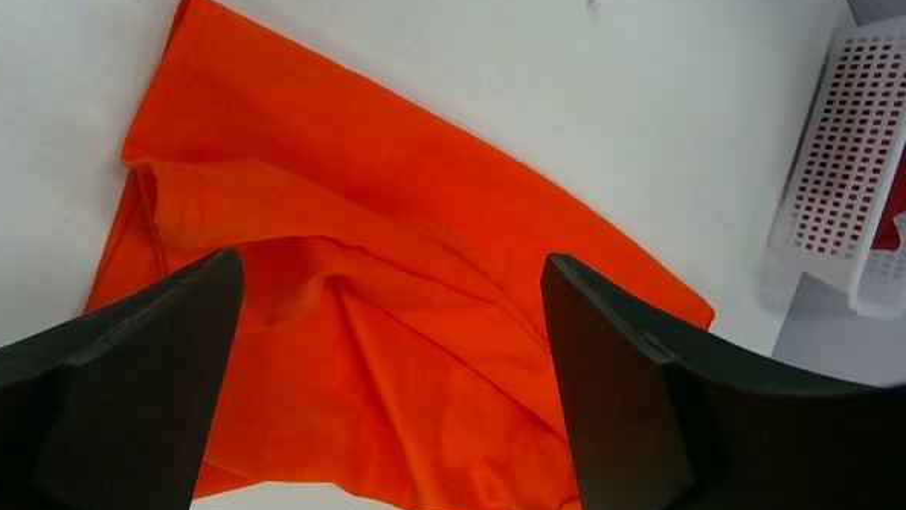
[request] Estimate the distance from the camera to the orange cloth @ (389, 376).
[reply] Roughly 35.8 cm from the viewpoint.
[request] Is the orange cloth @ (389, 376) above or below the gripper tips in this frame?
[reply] The orange cloth @ (389, 376) appears below the gripper tips in the frame.
